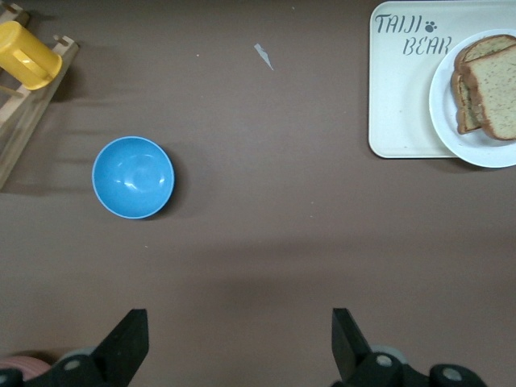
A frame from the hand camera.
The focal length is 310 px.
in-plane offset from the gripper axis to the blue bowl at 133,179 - left: 21.3 cm and up: 5.9 cm
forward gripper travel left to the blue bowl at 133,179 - 38.7 cm
